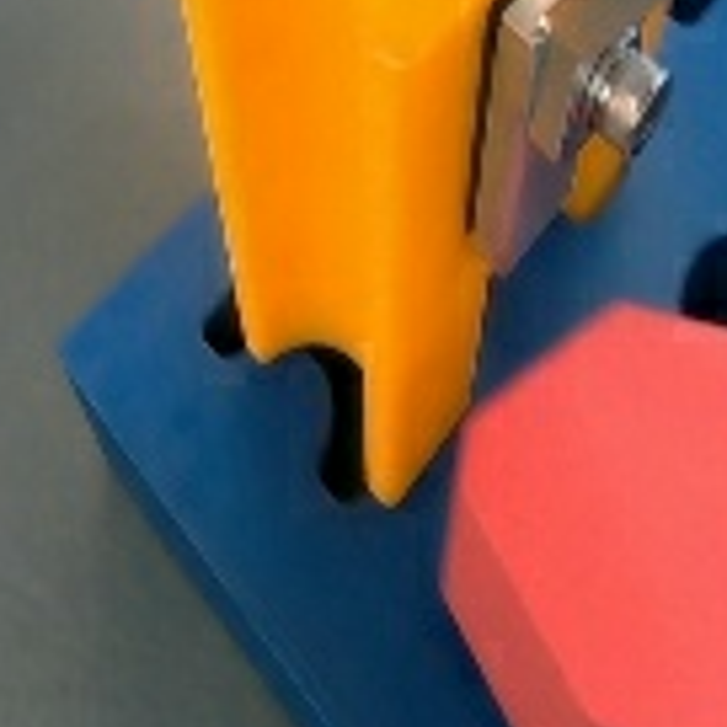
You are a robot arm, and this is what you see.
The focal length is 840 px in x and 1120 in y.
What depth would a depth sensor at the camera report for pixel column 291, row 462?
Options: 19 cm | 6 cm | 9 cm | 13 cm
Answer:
19 cm
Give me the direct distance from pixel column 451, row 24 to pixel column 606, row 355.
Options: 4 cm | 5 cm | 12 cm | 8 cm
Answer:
5 cm
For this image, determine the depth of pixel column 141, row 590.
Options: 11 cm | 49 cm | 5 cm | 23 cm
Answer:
23 cm
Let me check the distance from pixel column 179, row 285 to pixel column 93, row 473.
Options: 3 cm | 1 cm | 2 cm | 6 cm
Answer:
6 cm
